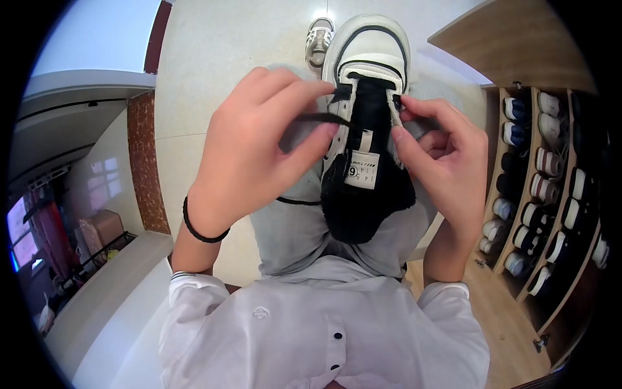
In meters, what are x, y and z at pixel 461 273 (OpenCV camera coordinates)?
(0.250, 0.129, 0.245)

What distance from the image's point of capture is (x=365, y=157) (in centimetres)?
20.3

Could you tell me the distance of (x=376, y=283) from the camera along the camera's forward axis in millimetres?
344

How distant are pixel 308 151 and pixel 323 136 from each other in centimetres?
1.7

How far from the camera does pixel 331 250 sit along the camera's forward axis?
0.393m

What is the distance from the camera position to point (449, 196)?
0.139m

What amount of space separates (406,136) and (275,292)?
266 millimetres

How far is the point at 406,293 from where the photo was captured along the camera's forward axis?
0.278 metres

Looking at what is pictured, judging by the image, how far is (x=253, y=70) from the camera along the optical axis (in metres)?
0.131

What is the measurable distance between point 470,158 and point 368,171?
109 millimetres

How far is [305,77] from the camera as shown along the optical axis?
0.181m

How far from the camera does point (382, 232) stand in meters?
0.285

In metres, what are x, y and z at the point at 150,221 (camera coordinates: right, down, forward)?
(-0.978, 0.157, 0.918)

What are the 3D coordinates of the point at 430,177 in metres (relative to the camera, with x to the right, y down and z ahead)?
(0.098, -0.015, 0.144)

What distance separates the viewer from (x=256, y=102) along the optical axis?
0.374 ft

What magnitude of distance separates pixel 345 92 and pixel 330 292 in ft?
0.896
